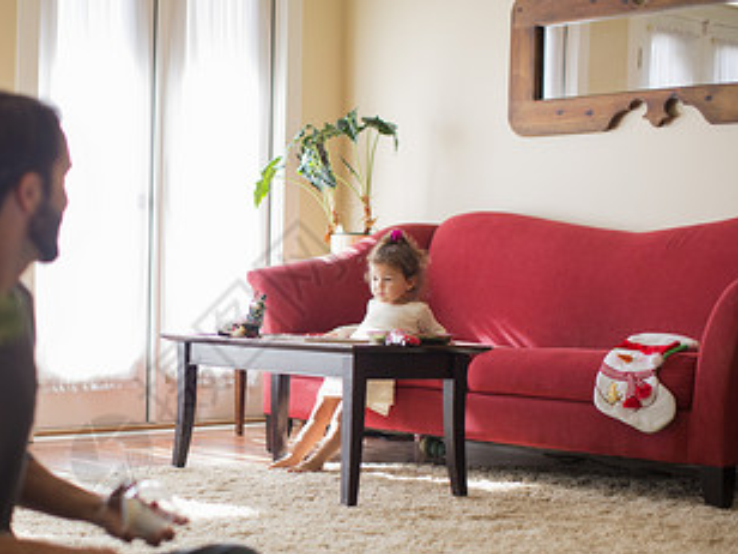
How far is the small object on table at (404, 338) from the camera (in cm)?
386.1
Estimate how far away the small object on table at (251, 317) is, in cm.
432.8
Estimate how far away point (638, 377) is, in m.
3.96
